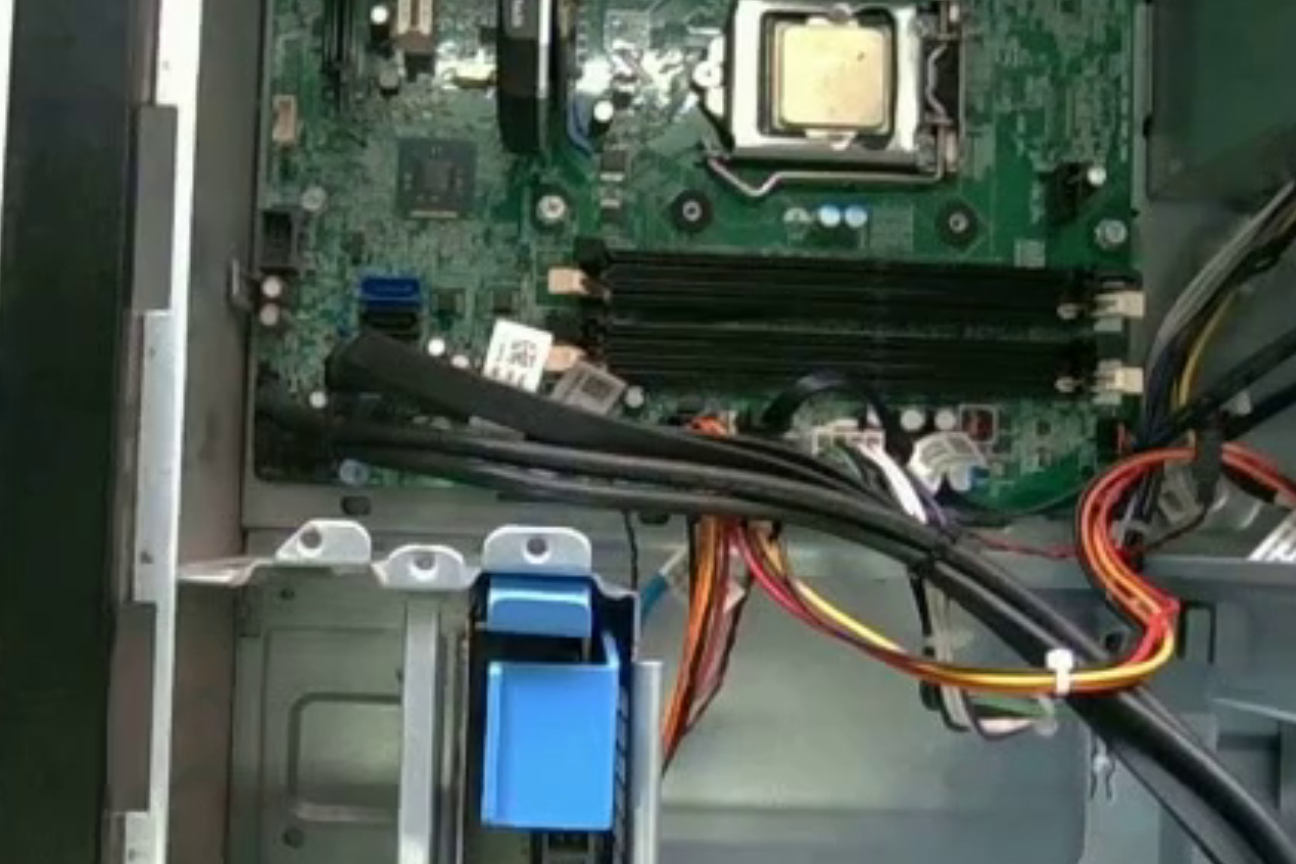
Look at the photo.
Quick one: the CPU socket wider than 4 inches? No
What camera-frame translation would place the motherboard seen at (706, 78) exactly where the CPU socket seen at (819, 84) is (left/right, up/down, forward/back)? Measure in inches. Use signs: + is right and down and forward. [1.2, 0.1, -0.1]
